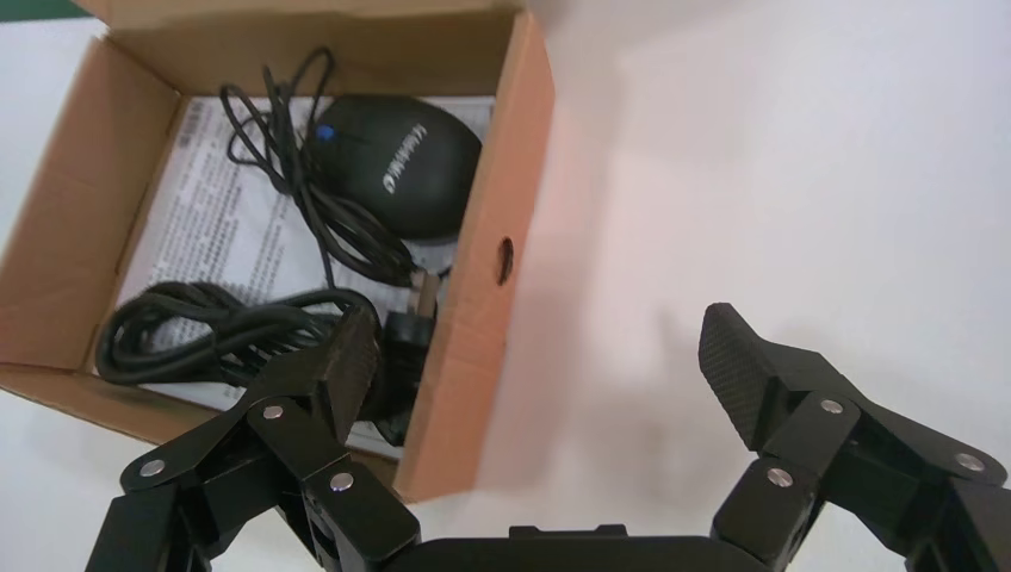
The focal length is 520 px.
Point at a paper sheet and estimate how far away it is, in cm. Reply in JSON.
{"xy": [225, 237], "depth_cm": 27.4}
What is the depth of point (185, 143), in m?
0.299
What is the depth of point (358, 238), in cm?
21.8
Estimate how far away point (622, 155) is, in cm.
21.8
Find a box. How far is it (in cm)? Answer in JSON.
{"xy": [433, 47], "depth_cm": 22.4}
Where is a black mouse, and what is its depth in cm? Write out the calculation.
Pixel: (395, 151)
Edges: (366, 208), (431, 105)
Size in the image = √((431 - 366)² + (208 - 105)²) = 122 px
Real size ≈ 5.2 cm
Depth = focal length · real size / size in the image = 520 · 5.2 / 122 = 22.2 cm
